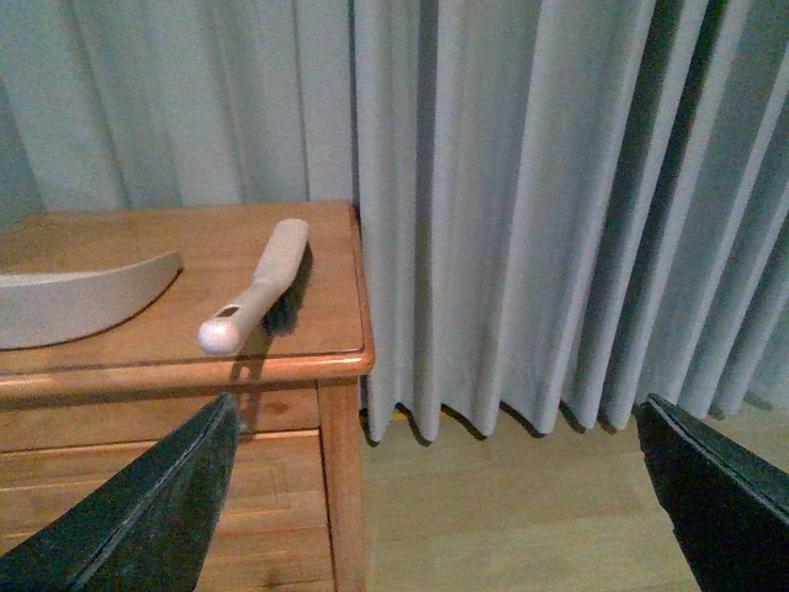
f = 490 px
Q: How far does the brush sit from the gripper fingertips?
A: 12.7 inches
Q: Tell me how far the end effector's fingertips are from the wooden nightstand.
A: 16.7 inches
